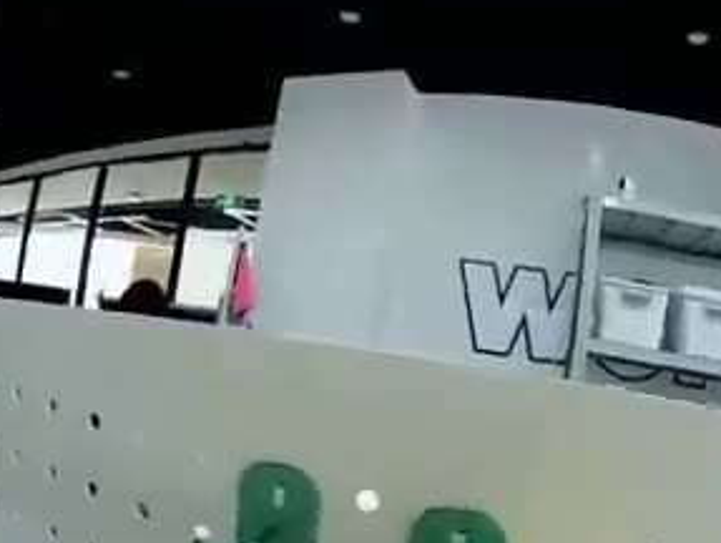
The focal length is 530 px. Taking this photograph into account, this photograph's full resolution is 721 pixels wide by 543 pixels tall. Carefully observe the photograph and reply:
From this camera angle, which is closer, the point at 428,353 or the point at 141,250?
the point at 428,353

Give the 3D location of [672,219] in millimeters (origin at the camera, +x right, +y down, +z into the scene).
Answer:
(1254, -268, 1901)

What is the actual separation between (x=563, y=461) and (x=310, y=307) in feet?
8.42

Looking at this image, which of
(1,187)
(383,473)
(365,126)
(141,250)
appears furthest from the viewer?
(1,187)

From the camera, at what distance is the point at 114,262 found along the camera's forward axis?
3.94 metres

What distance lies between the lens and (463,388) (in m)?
0.12

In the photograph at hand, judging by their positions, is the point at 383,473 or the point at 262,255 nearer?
the point at 383,473

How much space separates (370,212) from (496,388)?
2.57 metres

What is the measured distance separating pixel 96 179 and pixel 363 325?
289.9 centimetres

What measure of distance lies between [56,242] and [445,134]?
135.13 inches

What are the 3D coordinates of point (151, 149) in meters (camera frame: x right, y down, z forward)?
(-1.606, -1.021, 3.917)

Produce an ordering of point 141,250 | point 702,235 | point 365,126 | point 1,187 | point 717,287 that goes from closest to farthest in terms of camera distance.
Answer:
point 702,235
point 717,287
point 365,126
point 141,250
point 1,187

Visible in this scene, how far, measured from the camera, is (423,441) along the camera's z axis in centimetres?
12.6

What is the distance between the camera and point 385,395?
0.432 ft

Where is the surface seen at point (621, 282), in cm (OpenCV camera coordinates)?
(97.3, 0.4, 182.9)

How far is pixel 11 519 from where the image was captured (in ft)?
0.58

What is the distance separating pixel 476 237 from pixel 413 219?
33.6cm

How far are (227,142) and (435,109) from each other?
1620 millimetres

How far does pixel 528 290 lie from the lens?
2502 millimetres

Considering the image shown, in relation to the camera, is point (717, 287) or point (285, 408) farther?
point (717, 287)

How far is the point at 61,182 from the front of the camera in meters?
4.23

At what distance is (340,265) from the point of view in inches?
104.63

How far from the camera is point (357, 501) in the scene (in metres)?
0.13
